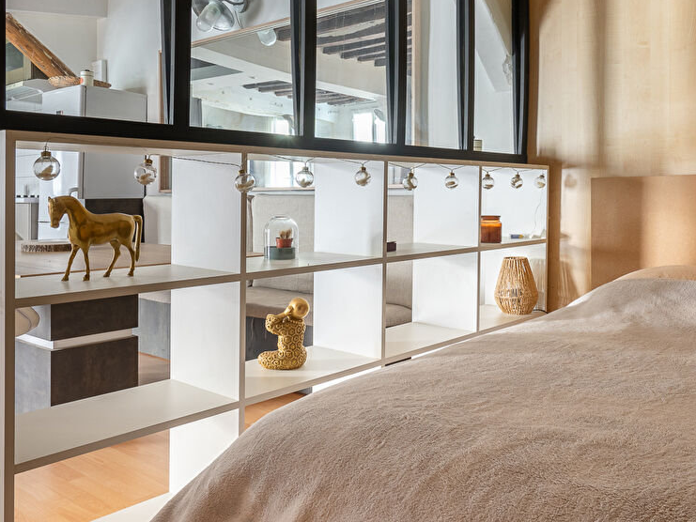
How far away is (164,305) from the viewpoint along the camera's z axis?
12.8 feet

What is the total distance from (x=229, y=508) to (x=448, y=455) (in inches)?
17.1

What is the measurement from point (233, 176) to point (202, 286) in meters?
0.33

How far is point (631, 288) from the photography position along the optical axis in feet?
7.58

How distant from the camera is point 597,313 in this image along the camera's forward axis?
7.40ft

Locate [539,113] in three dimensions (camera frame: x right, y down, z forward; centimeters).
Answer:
(91, -70, 332)

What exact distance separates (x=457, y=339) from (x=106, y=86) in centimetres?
166

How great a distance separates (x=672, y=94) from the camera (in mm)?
2863

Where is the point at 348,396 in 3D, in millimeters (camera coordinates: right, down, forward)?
(1, 262, 1426)

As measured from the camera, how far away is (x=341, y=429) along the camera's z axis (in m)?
1.30

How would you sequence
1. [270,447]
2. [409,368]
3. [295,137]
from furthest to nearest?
[295,137]
[409,368]
[270,447]

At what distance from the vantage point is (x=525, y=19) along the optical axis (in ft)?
10.7

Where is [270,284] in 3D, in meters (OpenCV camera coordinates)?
(-0.40, 0.11, 3.74)

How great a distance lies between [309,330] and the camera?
132 inches

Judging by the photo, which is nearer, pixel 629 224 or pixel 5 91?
pixel 5 91

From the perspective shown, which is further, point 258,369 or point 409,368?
point 258,369

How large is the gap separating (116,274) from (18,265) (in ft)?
1.56

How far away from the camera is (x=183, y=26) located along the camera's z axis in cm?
197

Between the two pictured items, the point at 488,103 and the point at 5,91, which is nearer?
the point at 5,91

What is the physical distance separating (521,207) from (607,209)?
1.48 ft

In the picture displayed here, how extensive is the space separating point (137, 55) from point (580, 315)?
1.56 metres

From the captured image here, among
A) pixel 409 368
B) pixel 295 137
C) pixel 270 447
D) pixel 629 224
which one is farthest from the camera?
pixel 629 224

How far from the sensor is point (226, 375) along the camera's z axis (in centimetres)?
206
